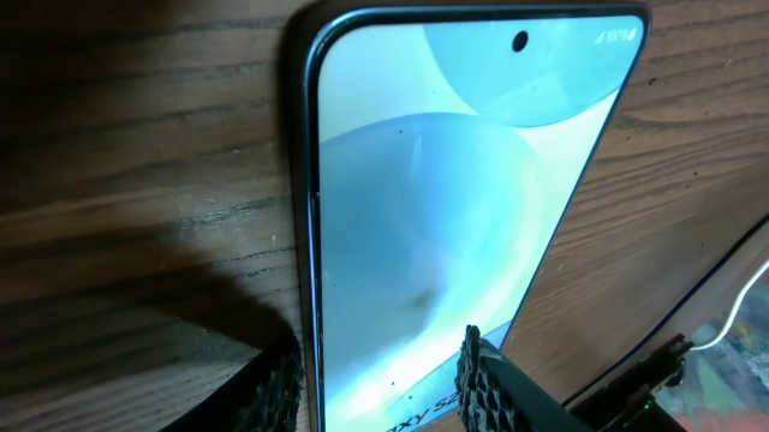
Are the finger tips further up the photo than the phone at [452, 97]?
No.
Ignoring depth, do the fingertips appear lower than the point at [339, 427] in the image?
No.
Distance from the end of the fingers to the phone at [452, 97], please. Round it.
0.06 meters.
